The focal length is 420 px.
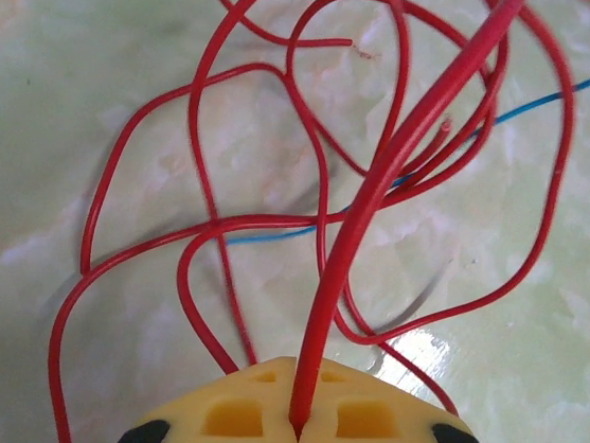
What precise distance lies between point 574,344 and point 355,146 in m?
0.137

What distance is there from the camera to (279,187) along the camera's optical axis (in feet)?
0.563

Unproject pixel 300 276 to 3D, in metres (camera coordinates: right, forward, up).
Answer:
(0.002, 0.165, -0.022)

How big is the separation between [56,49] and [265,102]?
8.4 centimetres

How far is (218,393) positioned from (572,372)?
0.184m

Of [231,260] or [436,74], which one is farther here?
[436,74]

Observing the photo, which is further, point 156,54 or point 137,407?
point 156,54

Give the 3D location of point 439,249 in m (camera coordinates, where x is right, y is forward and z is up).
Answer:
(0.064, 0.184, -0.012)

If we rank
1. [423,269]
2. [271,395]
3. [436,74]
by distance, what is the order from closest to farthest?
[271,395] < [423,269] < [436,74]

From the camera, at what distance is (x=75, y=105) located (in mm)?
158

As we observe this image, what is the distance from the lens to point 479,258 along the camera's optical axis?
0.189m

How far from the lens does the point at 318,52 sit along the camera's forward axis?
0.193 meters

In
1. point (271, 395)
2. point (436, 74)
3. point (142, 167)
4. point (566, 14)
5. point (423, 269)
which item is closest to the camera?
point (271, 395)

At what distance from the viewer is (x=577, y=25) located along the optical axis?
248mm

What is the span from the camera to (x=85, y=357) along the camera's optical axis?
138 mm

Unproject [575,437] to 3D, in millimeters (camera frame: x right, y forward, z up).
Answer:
(122, 179, -94)

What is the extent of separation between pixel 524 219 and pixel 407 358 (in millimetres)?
93

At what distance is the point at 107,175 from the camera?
0.505ft

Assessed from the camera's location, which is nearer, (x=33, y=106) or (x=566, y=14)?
(x=33, y=106)

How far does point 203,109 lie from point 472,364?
15.5 cm

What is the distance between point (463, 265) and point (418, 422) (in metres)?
0.134

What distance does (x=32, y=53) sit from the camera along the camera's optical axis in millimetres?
158

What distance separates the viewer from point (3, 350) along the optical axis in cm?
13.3
